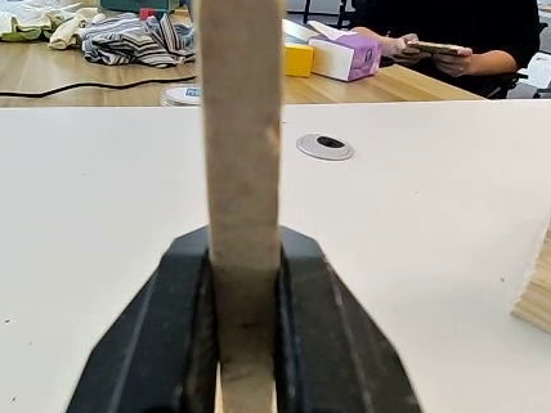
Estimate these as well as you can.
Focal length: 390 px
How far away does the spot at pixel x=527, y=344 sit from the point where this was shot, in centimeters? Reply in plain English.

Seen from the camera, the spot at pixel x=527, y=344 lies at a depth of 22.8 cm.

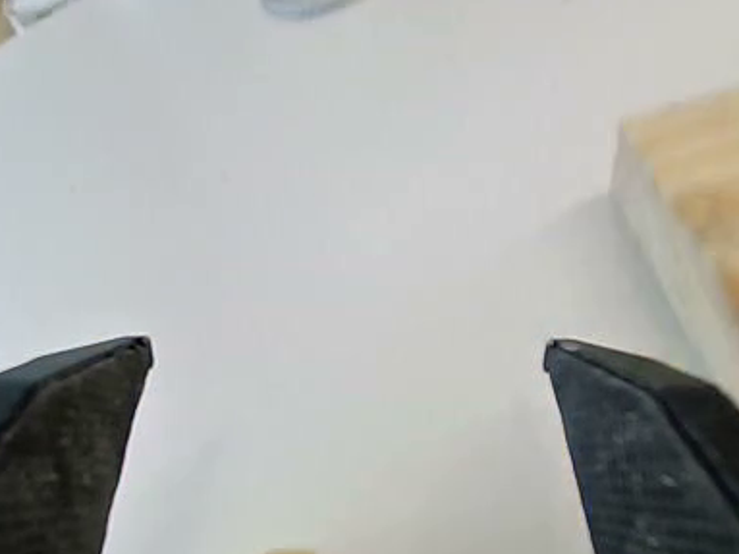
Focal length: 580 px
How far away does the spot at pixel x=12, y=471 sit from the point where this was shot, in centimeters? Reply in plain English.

Seen from the camera, the spot at pixel x=12, y=471 lies at a depth of 5.9 cm.

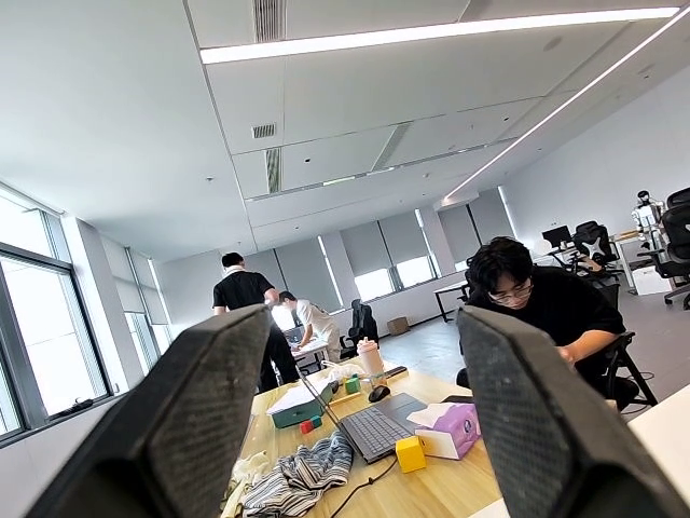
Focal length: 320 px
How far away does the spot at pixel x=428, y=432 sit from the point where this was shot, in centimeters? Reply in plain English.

Seen from the camera, the spot at pixel x=428, y=432 lies at a depth of 68.5 cm.

